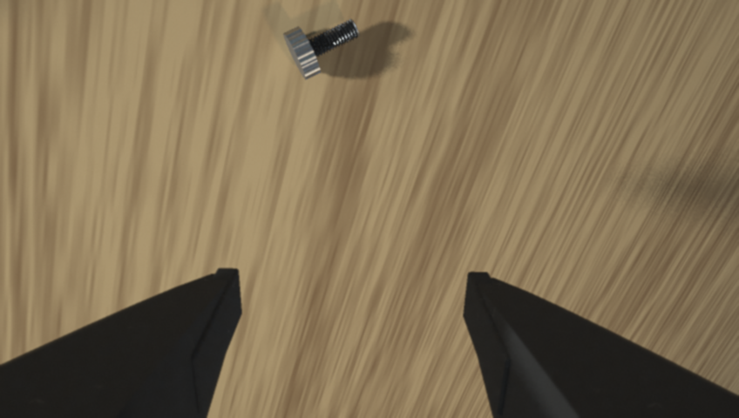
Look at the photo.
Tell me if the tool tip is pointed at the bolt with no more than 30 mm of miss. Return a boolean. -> false
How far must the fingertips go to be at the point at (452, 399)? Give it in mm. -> 238 mm
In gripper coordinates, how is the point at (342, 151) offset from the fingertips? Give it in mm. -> 6 mm left; 9 mm up; 111 mm forward
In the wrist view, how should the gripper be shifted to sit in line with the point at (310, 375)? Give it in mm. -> 27 mm left; 124 mm down
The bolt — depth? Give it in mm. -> 186 mm
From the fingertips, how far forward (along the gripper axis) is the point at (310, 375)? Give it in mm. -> 118 mm
